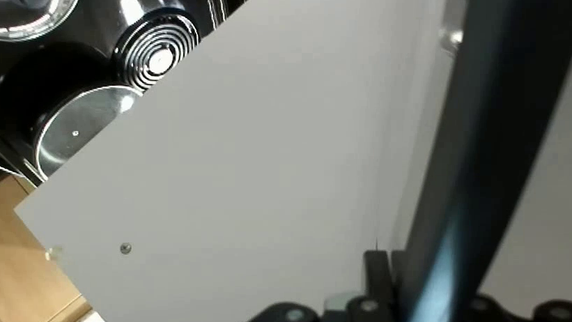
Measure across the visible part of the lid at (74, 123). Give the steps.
True size ≈ 21.5 cm
Edge pixels: (34, 158), (120, 86)
Apparent size = √((120 - 34)² + (158 - 86)²) = 112 px
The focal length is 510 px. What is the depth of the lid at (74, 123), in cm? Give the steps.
Distance = focal length × true size / apparent size = 510 × 21.5 / 112 = 97.9 cm
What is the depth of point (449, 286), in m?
0.11
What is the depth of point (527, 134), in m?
0.08
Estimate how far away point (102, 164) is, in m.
0.40
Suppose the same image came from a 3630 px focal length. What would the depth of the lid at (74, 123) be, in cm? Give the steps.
Distance = focal length × true size / apparent size = 3630 × 21.5 / 112 = 696.8 cm
